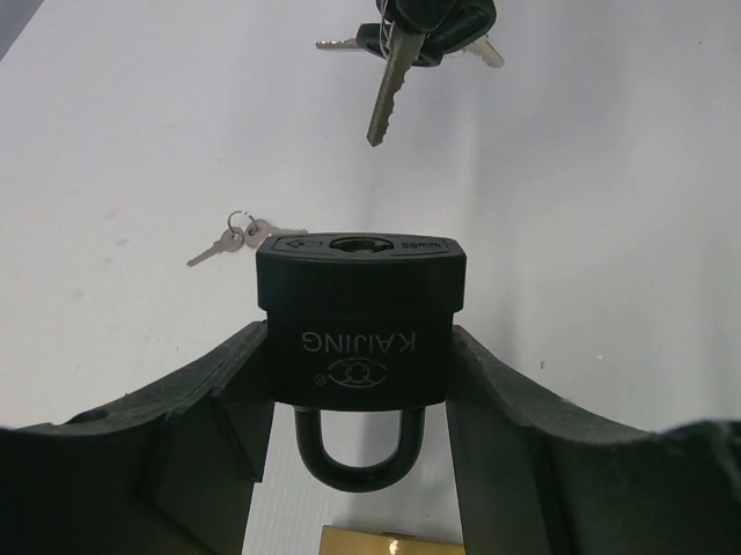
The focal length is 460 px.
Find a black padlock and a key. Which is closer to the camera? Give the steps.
Black padlock: pixel (361, 306), depth ≈ 11.7 cm
Key: pixel (229, 242), depth ≈ 30.4 cm
Comparison: 11.7 < 30.4
Closer to the camera: black padlock
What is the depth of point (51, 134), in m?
0.40
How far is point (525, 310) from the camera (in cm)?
24.4
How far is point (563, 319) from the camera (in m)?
0.24
